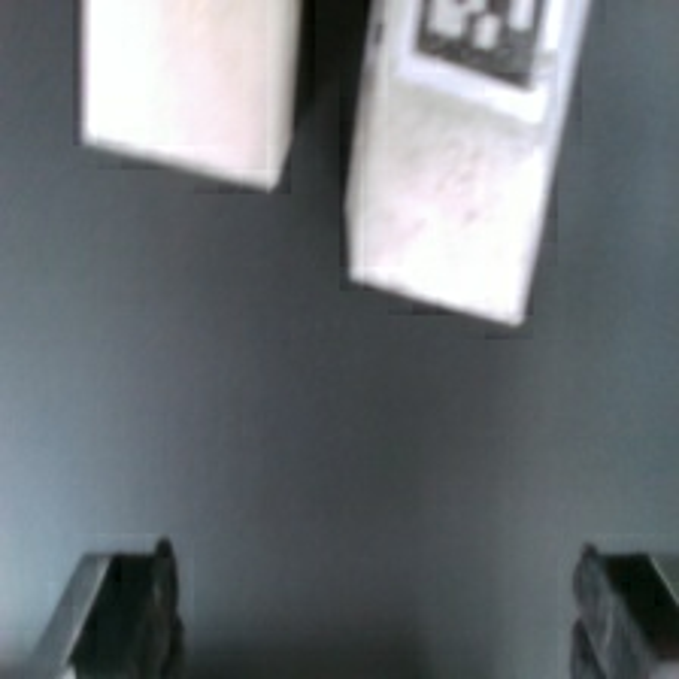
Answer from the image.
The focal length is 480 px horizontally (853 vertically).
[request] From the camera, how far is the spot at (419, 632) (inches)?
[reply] 5.3 in
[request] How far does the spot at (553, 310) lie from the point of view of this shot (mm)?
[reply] 118 mm
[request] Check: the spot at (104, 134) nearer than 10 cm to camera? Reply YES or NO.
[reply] YES
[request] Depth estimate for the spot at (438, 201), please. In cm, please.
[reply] 7.9 cm
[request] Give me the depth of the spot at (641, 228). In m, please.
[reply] 0.115 m
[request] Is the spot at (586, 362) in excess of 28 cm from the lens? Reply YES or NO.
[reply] NO
